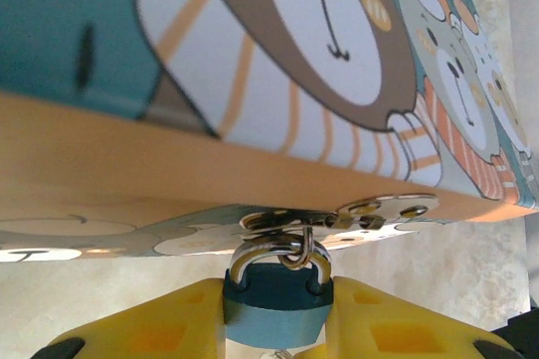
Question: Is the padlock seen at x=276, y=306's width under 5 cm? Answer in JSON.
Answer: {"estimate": true}

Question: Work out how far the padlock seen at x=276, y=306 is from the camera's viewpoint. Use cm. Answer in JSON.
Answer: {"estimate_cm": 8.2}

